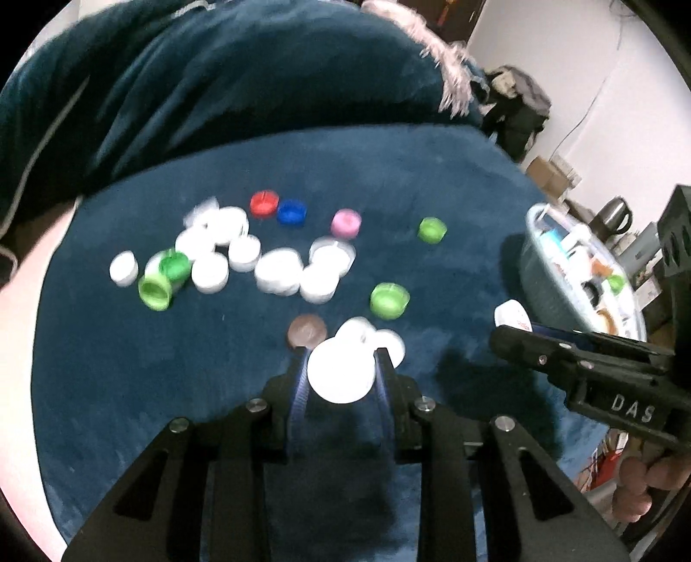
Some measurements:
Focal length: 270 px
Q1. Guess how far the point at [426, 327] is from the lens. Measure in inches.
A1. 8.8 inches.

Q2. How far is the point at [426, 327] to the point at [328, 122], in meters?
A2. 0.424 meters.

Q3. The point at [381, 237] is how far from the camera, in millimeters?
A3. 284 millimeters.

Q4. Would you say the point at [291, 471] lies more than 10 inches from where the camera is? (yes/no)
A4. No.

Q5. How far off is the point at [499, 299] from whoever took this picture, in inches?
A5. 10.3 inches.

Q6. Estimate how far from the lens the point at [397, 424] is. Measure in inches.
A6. 2.8 inches.

